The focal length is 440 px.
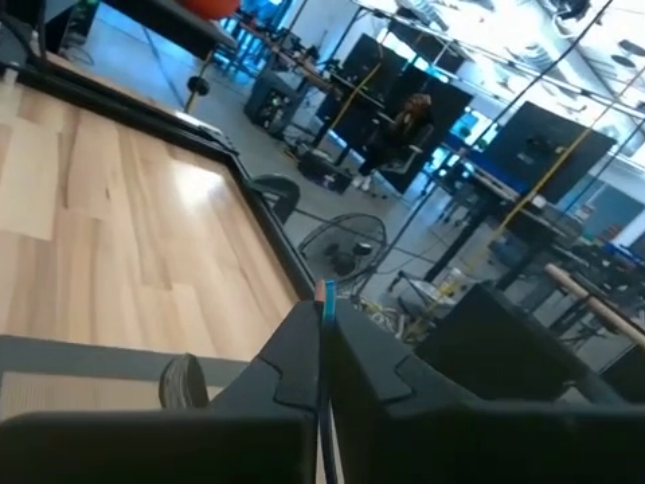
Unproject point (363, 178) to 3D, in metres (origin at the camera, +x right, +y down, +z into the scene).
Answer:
(0.422, -0.684, 4.756)

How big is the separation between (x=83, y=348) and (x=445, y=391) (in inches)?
10.13

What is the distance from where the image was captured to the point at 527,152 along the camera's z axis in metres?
2.69

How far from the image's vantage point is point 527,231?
277.0cm

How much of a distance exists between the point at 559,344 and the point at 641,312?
27.67 inches

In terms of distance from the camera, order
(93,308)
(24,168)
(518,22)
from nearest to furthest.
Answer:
(93,308), (24,168), (518,22)

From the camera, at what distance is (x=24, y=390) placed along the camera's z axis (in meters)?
0.21

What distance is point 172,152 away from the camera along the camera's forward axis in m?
0.60

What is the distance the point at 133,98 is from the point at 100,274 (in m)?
0.40

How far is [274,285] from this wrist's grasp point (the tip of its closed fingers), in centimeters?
36.2

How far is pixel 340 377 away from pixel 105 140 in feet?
1.72

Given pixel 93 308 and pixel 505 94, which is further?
pixel 505 94

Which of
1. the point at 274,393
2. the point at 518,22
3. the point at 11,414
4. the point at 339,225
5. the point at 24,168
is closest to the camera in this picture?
the point at 274,393

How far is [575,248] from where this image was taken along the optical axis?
9.081 feet

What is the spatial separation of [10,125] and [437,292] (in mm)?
2966

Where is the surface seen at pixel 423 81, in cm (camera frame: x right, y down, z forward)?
(99.2, -159.6, 445.9)

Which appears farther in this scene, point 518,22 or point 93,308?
point 518,22

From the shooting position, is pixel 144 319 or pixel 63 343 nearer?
pixel 63 343

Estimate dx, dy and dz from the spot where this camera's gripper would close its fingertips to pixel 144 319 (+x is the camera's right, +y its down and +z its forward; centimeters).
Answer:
(-13.0, 3.7, 19.9)

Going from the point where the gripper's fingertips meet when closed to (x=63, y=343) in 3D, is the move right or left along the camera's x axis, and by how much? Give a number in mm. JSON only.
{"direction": "left", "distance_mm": 157}

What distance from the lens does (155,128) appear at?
0.61 metres

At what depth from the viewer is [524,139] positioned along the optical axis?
2.73m

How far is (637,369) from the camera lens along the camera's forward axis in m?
3.16

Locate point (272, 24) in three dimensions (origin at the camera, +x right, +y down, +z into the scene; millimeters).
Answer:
(-579, -2450, 4889)

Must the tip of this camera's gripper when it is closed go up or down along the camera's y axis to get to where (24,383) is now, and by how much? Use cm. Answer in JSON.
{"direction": "down", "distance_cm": 5.6}

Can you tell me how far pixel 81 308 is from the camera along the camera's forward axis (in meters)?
0.28

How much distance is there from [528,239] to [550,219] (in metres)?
0.16
